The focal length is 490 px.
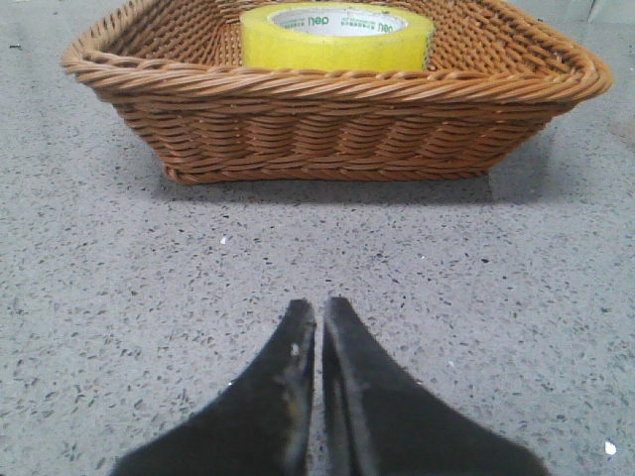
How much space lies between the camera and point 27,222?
22.3 centimetres

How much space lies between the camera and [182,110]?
0.206 metres

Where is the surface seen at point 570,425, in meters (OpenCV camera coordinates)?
(0.076, 0.063, 0.149)

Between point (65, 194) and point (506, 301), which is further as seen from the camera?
point (65, 194)

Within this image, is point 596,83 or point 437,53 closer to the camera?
point 596,83

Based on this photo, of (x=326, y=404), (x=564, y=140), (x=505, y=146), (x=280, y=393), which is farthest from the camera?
(x=564, y=140)

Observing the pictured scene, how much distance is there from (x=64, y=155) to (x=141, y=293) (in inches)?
5.08

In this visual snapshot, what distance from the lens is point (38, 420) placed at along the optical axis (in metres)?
0.145

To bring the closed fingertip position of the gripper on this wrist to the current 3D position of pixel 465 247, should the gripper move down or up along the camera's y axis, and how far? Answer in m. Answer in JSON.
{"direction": "up", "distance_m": 0.020}

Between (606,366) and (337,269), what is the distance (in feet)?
0.331

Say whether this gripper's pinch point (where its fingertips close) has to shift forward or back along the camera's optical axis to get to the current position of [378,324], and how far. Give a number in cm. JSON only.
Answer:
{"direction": "forward", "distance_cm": 6.3}

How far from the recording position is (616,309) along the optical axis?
0.624 ft

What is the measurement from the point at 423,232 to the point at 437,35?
0.227m

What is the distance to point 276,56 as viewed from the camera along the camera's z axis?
24.9 centimetres

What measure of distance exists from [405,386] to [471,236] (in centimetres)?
16.3

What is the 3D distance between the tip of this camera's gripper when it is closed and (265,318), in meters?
0.067

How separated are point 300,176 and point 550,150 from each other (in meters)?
0.160

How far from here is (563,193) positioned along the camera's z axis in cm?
25.9

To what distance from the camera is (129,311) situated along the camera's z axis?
0.592 ft

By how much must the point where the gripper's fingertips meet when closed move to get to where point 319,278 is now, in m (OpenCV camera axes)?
(0.001, -0.009, 0.083)

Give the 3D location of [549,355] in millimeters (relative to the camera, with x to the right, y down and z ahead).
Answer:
(80, 47, 171)

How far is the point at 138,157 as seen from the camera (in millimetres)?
275

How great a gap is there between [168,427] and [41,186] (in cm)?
15.9

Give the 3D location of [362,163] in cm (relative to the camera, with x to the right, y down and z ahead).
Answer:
(2.2, -2.8, 24.5)

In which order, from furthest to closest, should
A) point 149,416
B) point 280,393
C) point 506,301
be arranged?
point 506,301 → point 149,416 → point 280,393

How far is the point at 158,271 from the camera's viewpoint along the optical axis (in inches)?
7.83

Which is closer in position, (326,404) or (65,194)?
(326,404)
